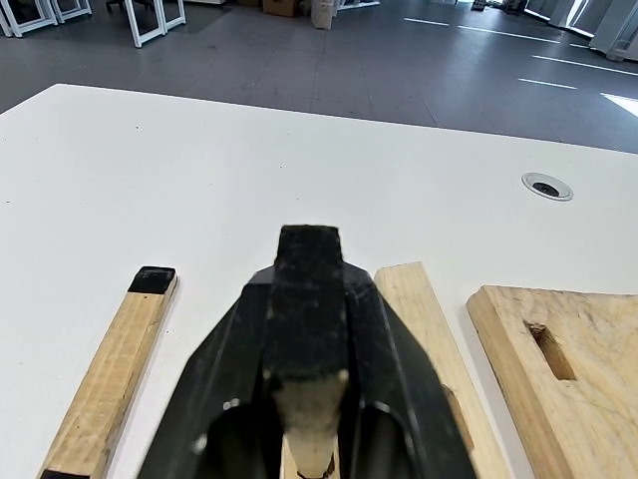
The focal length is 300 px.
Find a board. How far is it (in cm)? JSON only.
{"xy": [85, 441], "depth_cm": 14.5}
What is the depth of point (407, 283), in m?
0.22
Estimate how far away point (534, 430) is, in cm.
16.3
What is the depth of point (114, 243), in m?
0.25
